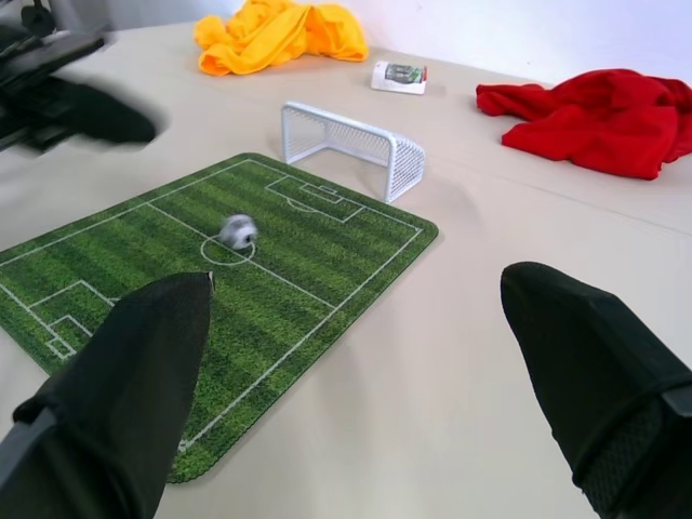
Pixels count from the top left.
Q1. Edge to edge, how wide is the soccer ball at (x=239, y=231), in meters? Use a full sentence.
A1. The soccer ball at (x=239, y=231) measures 0.022m across.

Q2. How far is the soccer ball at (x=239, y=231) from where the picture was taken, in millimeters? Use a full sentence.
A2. The estimated depth of the soccer ball at (x=239, y=231) from the camera is 277mm.

